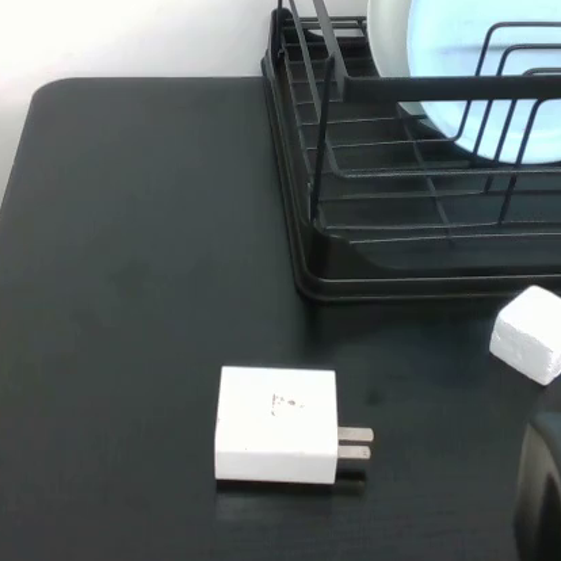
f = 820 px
width of the white plug adapter @ 279,434 in scene:
6.8cm
farther target (the white plug adapter @ 279,434, the rack):
The rack
